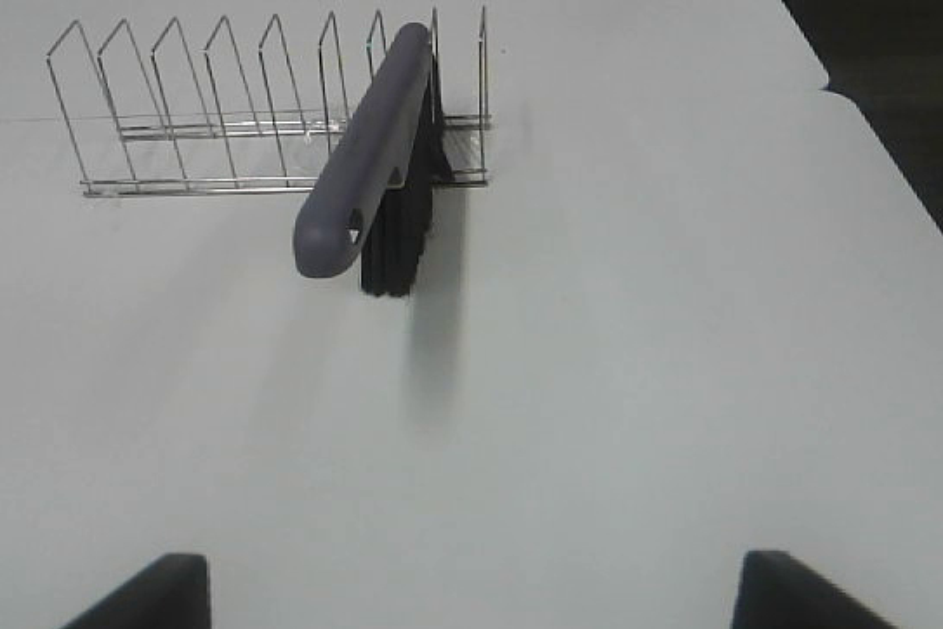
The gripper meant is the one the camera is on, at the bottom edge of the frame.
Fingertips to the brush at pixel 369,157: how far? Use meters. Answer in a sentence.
The gap between the jaw tips and the brush at pixel 369,157 is about 0.366 meters.
